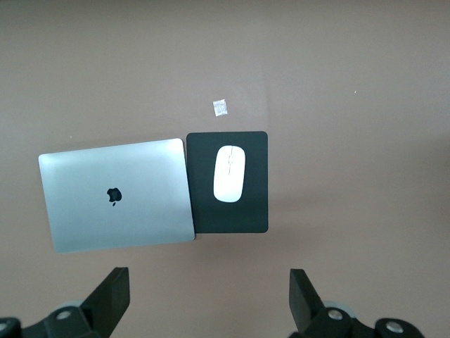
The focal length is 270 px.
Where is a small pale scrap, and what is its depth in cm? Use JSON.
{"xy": [221, 107], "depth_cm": 53.9}
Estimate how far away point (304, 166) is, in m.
0.545
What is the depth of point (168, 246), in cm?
57.3
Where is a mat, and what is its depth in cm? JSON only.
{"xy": [253, 211], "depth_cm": 55.7}
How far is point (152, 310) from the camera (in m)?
0.590
